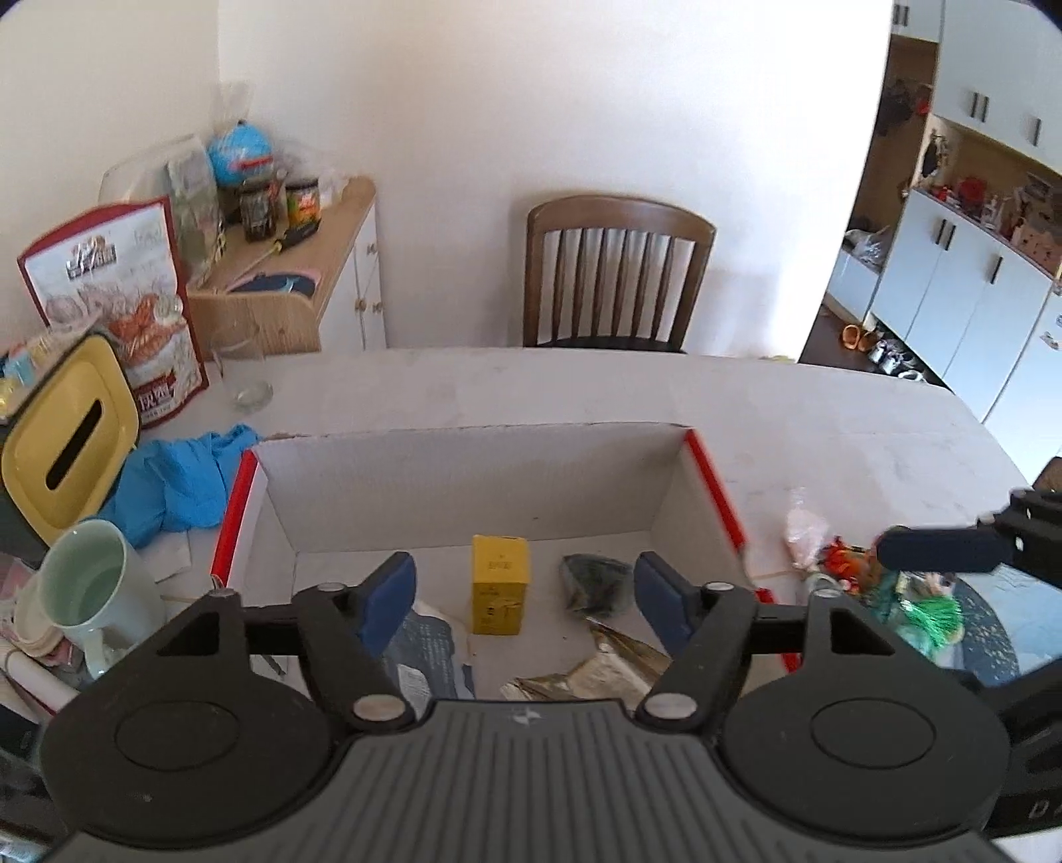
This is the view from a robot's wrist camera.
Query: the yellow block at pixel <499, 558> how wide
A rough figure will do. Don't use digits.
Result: Three centimetres
